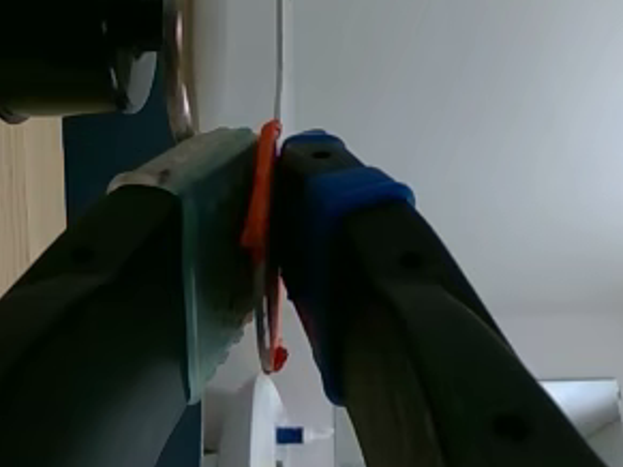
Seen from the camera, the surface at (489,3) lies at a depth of 55.0 inches.
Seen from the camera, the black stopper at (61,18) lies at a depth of 5.7 inches.
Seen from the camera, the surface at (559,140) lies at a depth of 71.2 inches.
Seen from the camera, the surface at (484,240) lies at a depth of 91.0 inches.
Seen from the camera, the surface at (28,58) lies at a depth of 5.8 inches.
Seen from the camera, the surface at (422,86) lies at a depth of 64.6 inches.
